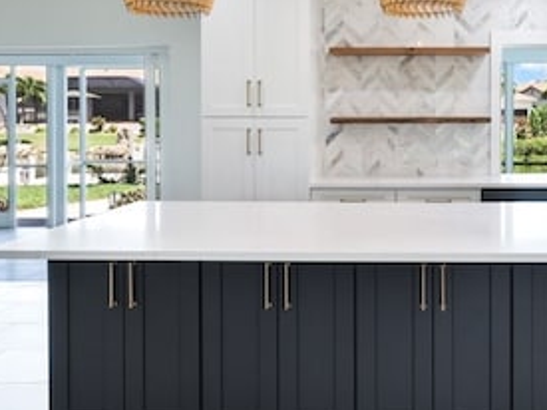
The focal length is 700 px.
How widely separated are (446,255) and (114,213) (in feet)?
5.72

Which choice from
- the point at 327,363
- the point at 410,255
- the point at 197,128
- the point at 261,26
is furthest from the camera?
the point at 197,128

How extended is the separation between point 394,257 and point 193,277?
84cm

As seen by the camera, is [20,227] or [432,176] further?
[20,227]

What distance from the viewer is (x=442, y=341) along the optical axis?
8.50ft

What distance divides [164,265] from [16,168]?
5006 mm

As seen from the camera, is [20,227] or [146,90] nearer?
[146,90]

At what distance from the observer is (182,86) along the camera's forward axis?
5488mm

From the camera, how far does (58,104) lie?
661cm

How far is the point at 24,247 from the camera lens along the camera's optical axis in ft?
8.66

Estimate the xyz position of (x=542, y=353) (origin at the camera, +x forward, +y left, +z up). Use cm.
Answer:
(251, -99, -55)

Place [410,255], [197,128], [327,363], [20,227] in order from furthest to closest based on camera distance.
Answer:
[20,227] → [197,128] → [327,363] → [410,255]

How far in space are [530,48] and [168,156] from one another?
2920 millimetres

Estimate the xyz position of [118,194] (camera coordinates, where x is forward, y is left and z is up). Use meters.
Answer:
(6.32, 1.28, 0.12)

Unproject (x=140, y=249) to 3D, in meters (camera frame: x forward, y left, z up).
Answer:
(2.50, 0.43, -0.14)

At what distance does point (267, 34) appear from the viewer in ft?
15.2

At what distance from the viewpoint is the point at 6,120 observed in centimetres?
735

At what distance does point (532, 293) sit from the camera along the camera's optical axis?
98.4 inches

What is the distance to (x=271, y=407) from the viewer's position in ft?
9.06

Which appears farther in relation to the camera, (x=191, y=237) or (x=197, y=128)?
(x=197, y=128)

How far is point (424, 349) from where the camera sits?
2.61 m

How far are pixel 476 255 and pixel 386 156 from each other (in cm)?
307

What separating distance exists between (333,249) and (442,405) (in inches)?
30.2
